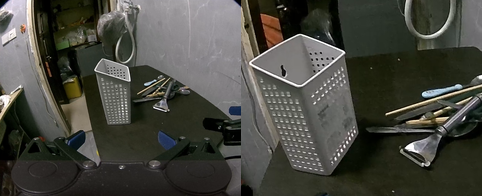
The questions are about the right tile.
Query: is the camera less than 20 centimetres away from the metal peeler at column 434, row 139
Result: no
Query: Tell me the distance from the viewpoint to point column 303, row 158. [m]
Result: roughly 0.396 metres
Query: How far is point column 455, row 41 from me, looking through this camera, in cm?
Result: roughly 102.1 centimetres
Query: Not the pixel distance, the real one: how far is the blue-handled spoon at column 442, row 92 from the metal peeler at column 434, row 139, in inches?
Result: roughly 6.5 inches
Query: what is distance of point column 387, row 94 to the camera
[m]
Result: roughly 0.592 metres
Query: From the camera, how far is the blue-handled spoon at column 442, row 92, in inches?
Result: roughly 21.4 inches
